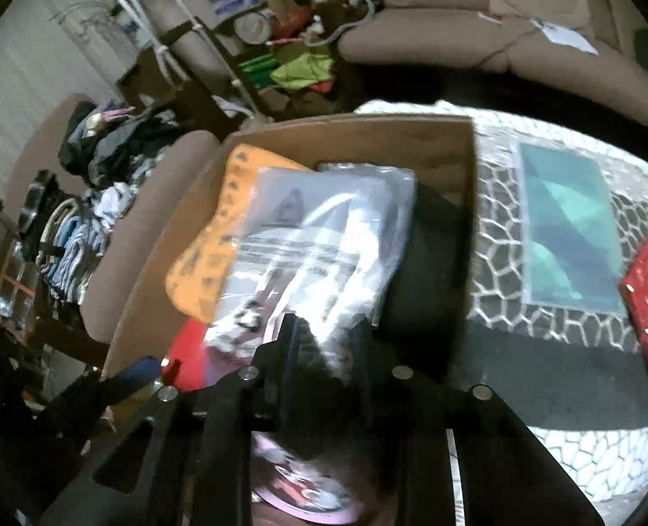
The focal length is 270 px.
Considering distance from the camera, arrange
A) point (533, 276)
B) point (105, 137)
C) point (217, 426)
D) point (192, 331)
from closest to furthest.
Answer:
point (217, 426) < point (192, 331) < point (533, 276) < point (105, 137)

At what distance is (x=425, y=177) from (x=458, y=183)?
32mm

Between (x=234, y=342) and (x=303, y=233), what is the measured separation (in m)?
0.070

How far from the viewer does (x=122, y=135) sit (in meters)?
0.563

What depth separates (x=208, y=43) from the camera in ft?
2.381

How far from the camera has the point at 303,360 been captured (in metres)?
0.122

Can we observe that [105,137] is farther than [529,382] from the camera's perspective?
Yes

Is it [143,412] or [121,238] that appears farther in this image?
[121,238]

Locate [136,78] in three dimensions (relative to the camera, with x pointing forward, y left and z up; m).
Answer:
(0.747, 0.829, 0.813)

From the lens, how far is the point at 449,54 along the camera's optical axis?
0.571 m

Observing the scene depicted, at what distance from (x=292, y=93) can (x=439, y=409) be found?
1390mm

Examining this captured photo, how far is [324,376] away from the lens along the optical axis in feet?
0.393

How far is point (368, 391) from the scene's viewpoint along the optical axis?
0.073m

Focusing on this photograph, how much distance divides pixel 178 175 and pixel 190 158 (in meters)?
0.064

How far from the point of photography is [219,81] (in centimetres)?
106.0

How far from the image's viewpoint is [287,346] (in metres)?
0.098

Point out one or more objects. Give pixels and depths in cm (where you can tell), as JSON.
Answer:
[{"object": "box", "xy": [410, 137], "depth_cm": 19.5}, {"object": "bag", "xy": [324, 237], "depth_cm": 13.7}, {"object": "teal packet", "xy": [570, 228]}, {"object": "honeycomb-patterned table", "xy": [497, 280], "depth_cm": 24.2}]

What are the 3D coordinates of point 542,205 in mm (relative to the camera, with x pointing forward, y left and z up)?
(245, -272, 69)
